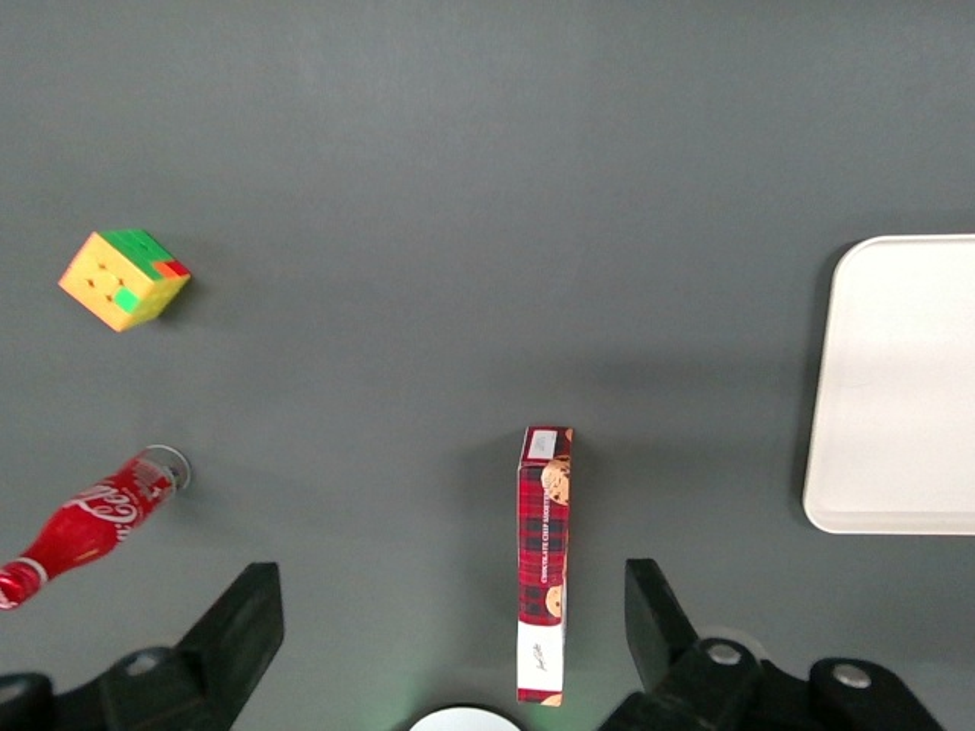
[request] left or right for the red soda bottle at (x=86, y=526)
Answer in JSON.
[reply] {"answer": "left"}
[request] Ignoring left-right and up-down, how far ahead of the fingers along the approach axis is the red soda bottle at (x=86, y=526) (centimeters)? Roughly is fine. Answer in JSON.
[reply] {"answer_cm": 27}
